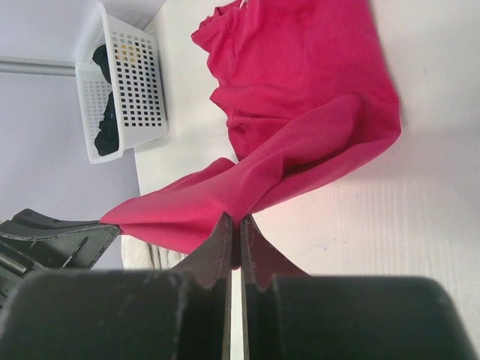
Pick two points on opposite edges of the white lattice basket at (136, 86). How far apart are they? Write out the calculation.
Physical span ~ 22.2 cm
Opposite edges: (111, 16), (127, 147)
Span in pixels = sqrt((127 - 111)**2 + (147 - 16)**2) = 132 px
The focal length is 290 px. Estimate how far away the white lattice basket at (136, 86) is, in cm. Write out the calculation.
Depth = focal length * physical span / span in pixels = 290 * 22.2 / 132 = 48.8 cm
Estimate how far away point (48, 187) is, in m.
0.722
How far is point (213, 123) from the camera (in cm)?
44.8
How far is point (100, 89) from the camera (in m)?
0.755
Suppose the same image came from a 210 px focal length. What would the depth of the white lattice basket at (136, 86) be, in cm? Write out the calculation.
Depth = focal length * physical span / span in pixels = 210 * 22.2 / 132 = 35.3 cm
